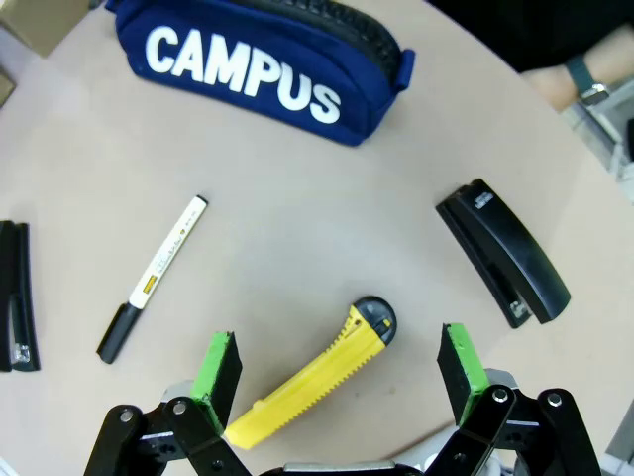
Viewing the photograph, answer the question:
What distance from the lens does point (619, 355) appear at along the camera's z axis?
269mm

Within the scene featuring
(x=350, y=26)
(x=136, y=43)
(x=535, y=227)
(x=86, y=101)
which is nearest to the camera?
(x=350, y=26)

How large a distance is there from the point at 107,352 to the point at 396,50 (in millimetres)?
274

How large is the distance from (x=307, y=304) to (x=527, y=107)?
0.268 metres

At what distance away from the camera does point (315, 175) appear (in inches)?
9.95

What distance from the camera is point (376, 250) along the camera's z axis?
0.826ft

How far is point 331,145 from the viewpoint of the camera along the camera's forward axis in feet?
0.841

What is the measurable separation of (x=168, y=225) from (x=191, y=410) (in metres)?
0.172

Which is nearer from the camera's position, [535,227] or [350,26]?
[350,26]

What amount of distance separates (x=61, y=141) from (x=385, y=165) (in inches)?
10.24

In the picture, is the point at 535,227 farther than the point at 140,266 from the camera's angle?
Yes

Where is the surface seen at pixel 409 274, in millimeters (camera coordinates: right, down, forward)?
(66, 21, 253)

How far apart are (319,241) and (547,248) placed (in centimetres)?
19.8

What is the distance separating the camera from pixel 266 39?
19.8 centimetres

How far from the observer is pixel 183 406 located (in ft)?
0.304

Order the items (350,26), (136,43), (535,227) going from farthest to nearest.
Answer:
(535,227) → (136,43) → (350,26)

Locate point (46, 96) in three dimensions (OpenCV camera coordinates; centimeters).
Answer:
(-23.8, -13.0, 23.4)

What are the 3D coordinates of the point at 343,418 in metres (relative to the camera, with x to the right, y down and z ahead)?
(0.019, 0.124, 0.237)

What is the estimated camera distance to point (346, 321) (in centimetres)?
23.9

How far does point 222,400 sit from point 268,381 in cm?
13.3

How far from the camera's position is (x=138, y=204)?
0.237 m

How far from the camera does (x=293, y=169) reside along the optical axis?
0.825 feet
